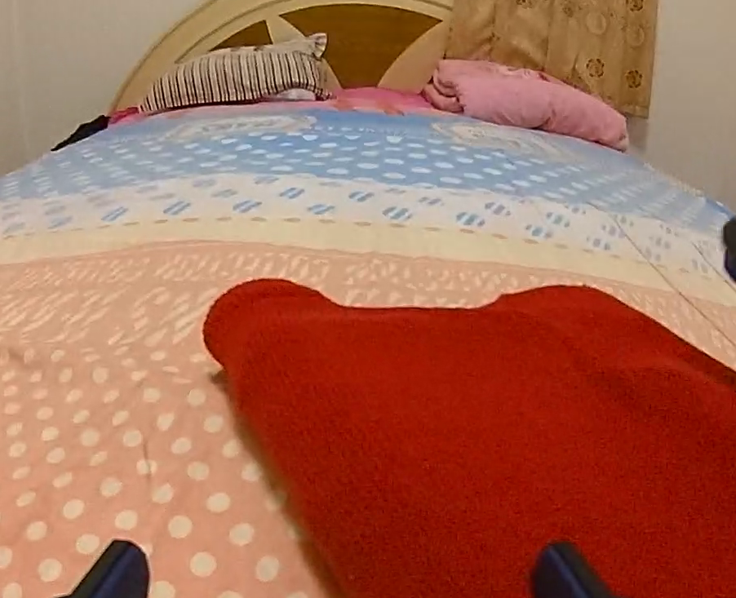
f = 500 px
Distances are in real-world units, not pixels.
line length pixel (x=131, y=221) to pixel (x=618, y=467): 46.9 centimeters.
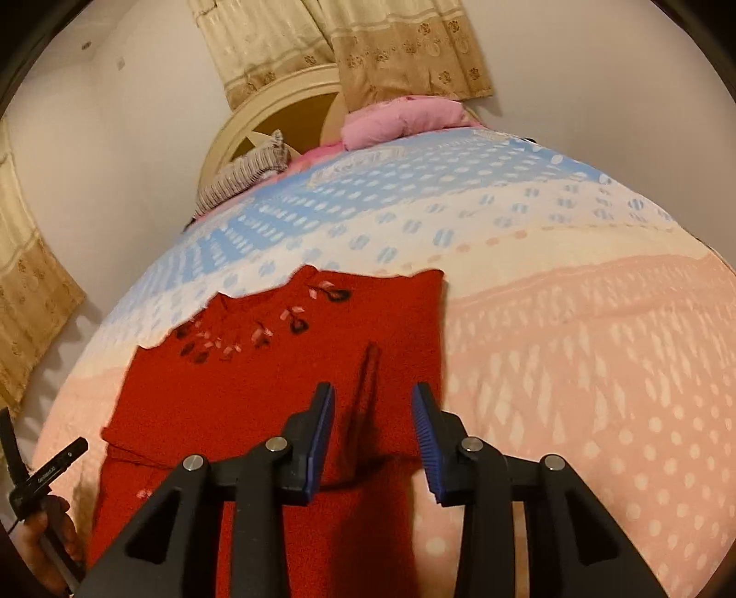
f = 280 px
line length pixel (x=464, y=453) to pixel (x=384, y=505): 7.9 centimeters.
